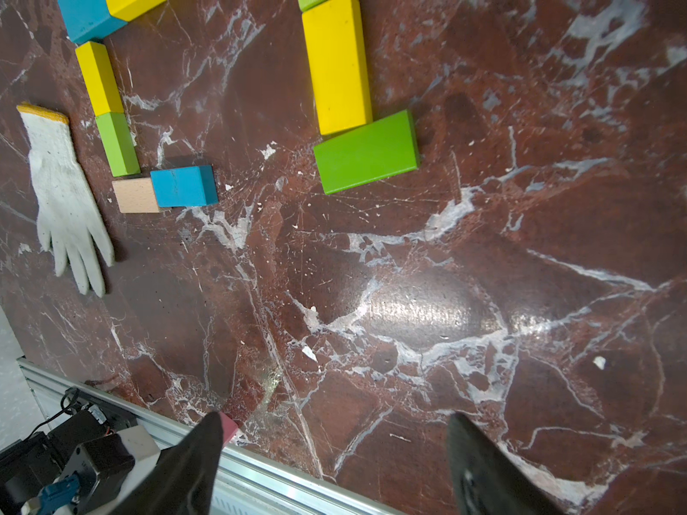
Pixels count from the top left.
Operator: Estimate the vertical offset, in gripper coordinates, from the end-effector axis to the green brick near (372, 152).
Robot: The up/down offset of the green brick near (372, 152) from the tool axis, in the tool frame, is 0.064 m up.
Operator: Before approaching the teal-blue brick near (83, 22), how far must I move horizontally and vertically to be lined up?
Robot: Aiming the tool tip at the teal-blue brick near (83, 22) without moving forward requires 0.202 m to the left and 0.142 m up.
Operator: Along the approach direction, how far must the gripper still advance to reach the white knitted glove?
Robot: Depth-wise, along the approach, the white knitted glove lies in front of the fingers by 0.266 m.
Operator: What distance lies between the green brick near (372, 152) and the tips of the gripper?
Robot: The green brick near (372, 152) is located 0.132 m from the end effector's fingertips.
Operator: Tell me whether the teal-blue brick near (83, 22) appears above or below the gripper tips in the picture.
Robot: In the picture, the teal-blue brick near (83, 22) is above the gripper tips.
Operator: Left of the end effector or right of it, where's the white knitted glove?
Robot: The lateral correction needed for the white knitted glove is to the left.
